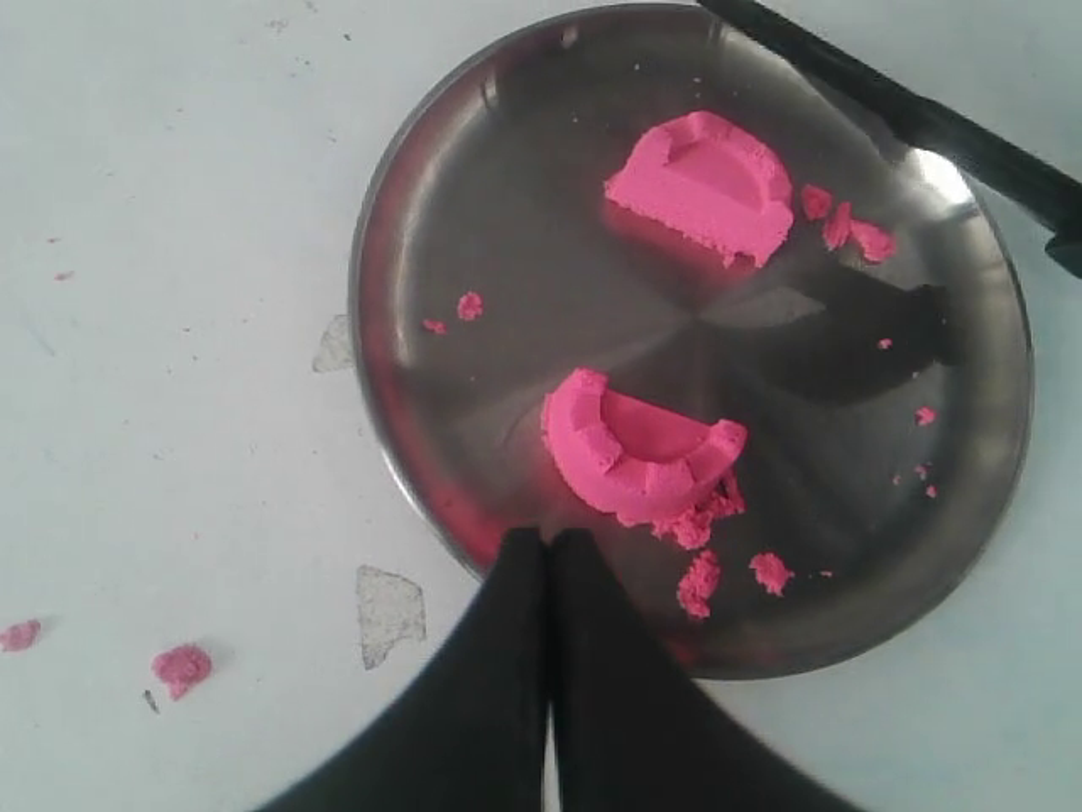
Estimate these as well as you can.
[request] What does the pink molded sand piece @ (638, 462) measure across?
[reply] 1.6in
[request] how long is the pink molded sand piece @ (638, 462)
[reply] 2.5in
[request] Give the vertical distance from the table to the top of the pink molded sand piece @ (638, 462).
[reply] 1.0in
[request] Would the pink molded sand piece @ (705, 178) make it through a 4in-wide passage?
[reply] Yes
